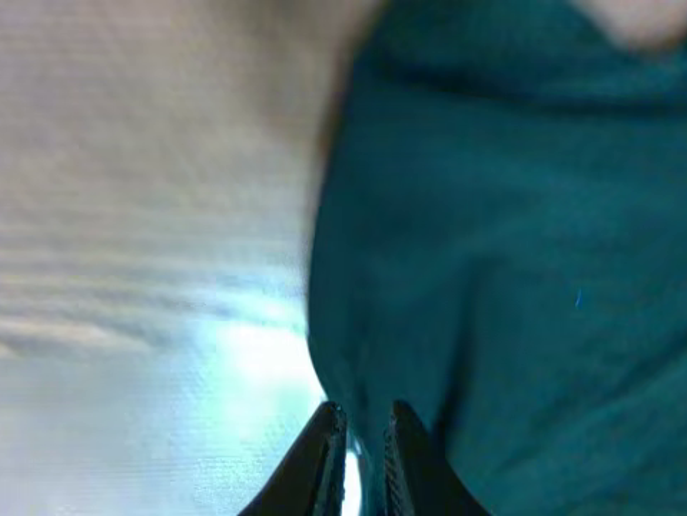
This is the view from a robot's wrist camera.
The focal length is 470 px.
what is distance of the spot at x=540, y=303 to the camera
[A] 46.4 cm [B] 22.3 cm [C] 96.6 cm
B
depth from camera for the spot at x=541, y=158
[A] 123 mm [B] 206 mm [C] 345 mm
B
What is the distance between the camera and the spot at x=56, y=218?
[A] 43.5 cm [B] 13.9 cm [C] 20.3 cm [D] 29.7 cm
C
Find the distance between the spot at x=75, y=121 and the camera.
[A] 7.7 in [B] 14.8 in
A
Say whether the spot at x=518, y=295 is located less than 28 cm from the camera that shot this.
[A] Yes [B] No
A
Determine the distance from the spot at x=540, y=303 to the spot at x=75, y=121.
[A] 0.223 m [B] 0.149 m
A
